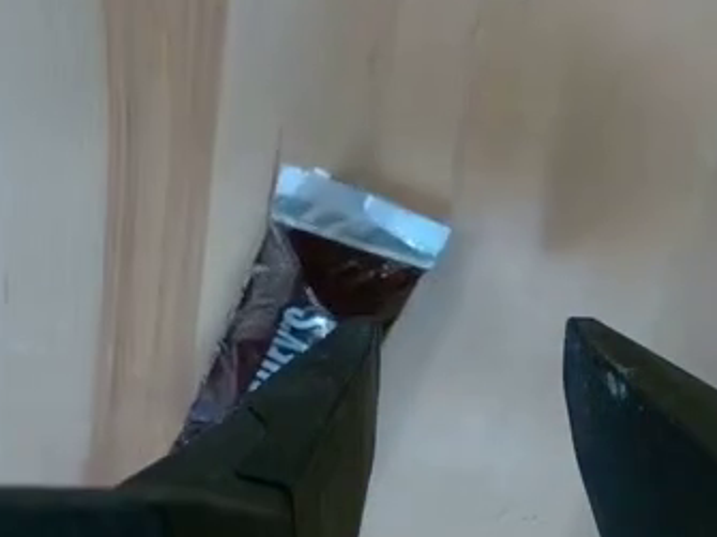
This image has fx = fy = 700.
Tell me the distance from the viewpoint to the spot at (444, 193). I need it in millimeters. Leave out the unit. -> 124
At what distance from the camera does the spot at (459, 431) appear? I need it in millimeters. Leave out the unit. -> 146
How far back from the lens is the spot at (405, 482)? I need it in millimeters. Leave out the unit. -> 154
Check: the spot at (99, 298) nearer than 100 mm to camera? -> no
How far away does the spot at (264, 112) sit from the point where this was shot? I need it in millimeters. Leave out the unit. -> 122
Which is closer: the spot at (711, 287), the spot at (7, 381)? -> spot at (711, 287)
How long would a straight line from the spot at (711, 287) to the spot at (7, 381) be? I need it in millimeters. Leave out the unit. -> 147
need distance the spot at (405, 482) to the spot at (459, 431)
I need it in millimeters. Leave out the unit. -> 19
